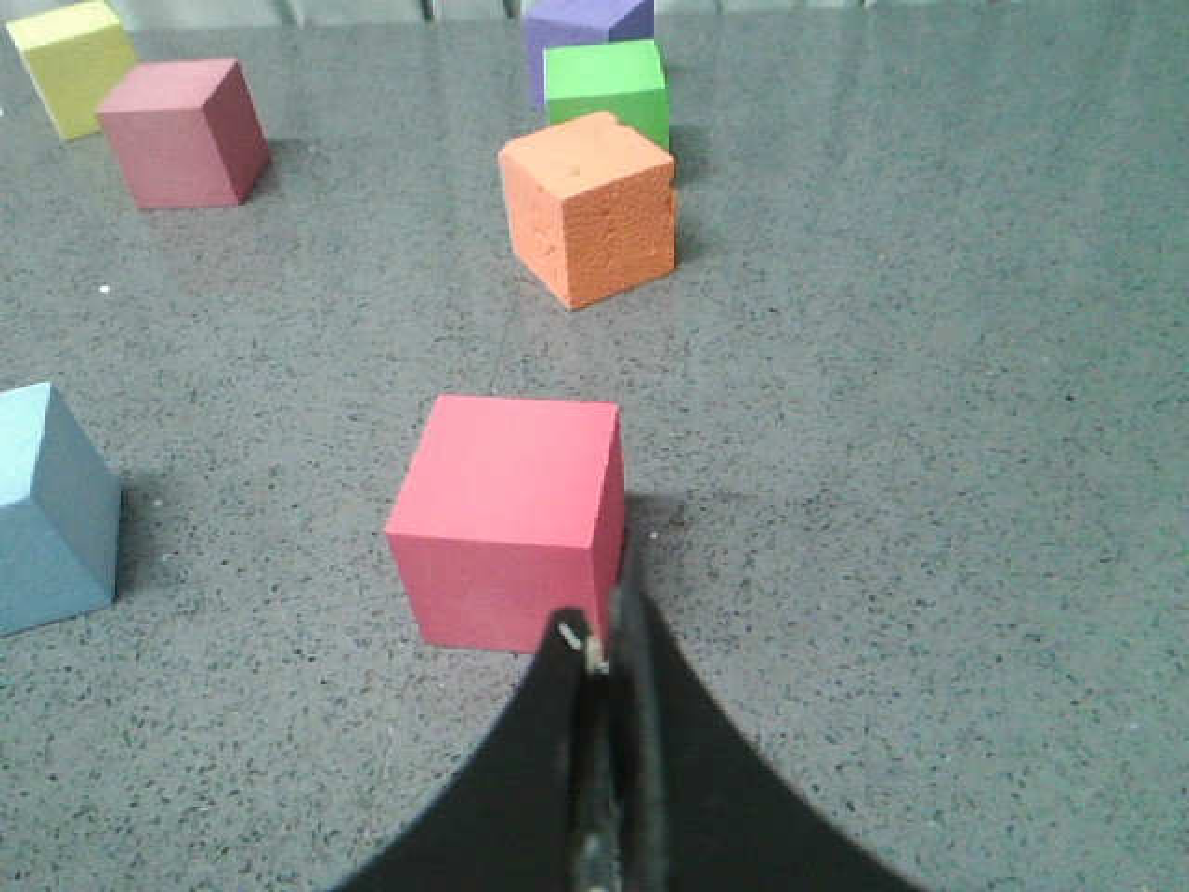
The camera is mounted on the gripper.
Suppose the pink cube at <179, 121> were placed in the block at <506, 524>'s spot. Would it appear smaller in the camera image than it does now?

no

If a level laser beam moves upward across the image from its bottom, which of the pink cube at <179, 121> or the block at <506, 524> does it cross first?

the block

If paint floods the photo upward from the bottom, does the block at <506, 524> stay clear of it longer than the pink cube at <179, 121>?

no

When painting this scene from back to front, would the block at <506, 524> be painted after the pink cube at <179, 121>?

yes

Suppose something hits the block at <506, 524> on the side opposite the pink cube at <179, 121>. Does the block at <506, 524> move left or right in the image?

left

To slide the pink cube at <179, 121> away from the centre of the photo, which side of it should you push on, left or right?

right

